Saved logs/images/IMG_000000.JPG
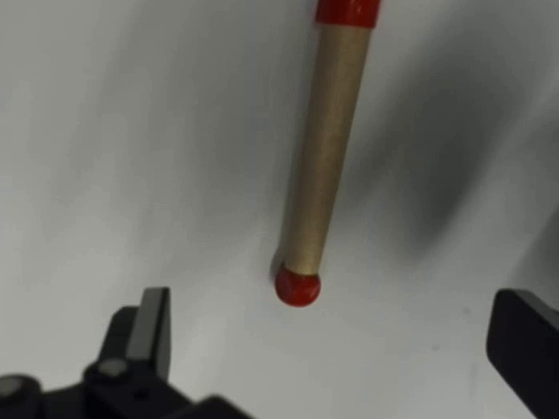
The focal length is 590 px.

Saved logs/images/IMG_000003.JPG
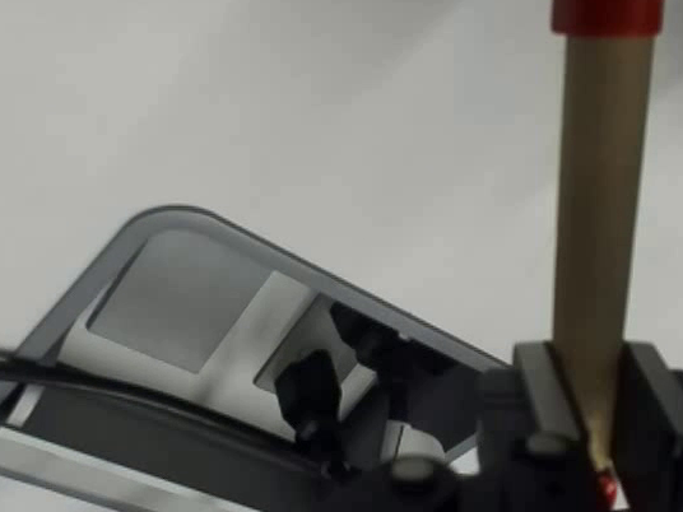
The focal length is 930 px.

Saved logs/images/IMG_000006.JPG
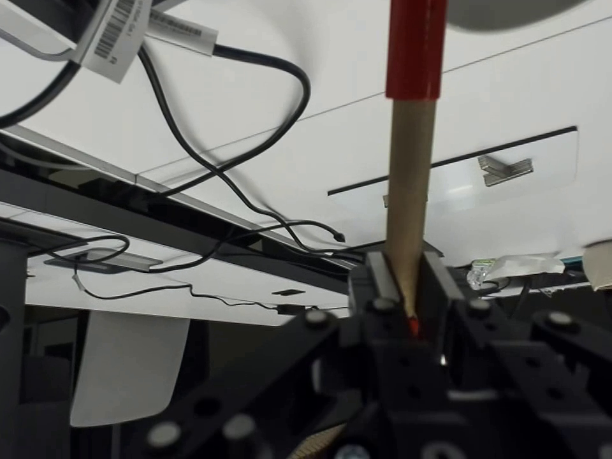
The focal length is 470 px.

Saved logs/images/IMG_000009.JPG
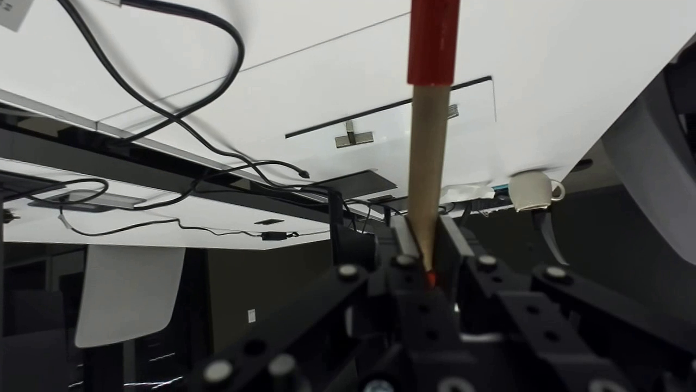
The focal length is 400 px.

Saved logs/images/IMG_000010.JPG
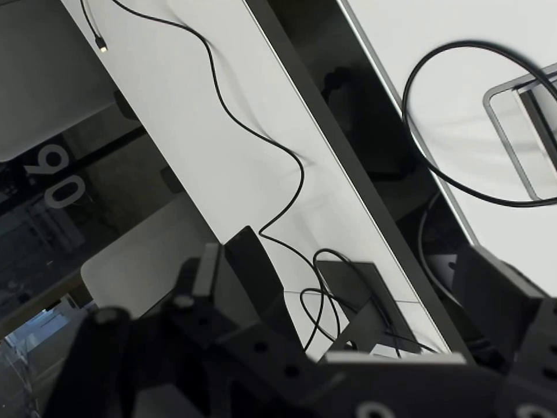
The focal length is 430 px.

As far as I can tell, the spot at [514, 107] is 50.7 centimetres from the camera.
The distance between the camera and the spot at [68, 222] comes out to 513.5 centimetres.
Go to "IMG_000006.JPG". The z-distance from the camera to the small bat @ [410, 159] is 14.4 centimetres.
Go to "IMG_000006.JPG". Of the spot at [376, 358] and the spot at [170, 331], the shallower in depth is the spot at [376, 358].
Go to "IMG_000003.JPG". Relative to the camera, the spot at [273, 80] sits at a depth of 23.6 centimetres.
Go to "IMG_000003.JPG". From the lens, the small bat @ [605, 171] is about 14.6 centimetres away.
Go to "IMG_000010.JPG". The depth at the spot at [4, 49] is 136.5 centimetres.
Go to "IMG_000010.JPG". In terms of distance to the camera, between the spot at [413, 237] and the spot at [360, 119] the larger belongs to the spot at [360, 119].
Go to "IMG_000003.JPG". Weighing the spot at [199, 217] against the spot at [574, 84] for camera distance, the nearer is the spot at [574, 84].
